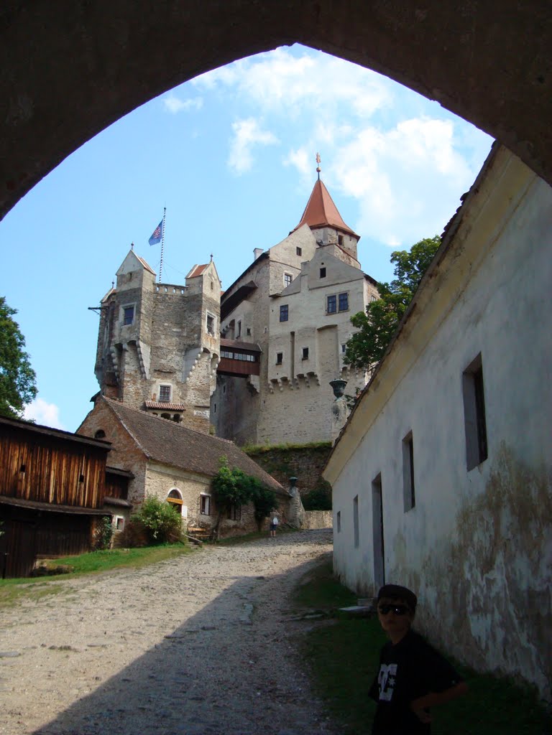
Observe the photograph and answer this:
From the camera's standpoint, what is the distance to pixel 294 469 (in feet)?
158

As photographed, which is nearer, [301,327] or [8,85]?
[8,85]

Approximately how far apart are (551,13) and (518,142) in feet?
2.05

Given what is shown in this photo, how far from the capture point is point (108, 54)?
3.39 metres

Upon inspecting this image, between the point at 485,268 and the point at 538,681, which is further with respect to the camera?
the point at 485,268

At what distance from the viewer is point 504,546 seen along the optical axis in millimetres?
6812

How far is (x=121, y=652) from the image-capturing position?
1034 centimetres

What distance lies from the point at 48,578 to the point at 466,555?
16104mm

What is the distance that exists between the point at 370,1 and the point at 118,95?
4.24ft

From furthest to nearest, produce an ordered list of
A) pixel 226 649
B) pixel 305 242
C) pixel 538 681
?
pixel 305 242 → pixel 226 649 → pixel 538 681

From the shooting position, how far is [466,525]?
805cm

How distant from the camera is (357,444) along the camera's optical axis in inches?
669

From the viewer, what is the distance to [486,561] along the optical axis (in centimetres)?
728

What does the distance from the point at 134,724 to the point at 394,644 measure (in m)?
3.99

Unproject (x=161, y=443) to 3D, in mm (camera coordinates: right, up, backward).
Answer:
(-5047, -3370, -32500)

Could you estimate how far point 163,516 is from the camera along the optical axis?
2802 centimetres

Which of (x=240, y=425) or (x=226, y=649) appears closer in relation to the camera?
(x=226, y=649)

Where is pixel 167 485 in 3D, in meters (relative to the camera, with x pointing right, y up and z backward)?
(-4.47, -4.89, -30.52)

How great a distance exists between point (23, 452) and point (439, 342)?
18.6 metres

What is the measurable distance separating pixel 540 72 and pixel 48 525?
24.1m

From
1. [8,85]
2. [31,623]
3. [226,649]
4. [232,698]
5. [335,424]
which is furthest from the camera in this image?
[335,424]

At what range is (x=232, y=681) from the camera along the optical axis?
8.49m

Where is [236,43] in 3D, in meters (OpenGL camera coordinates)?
(-0.20, 1.66, -3.77)
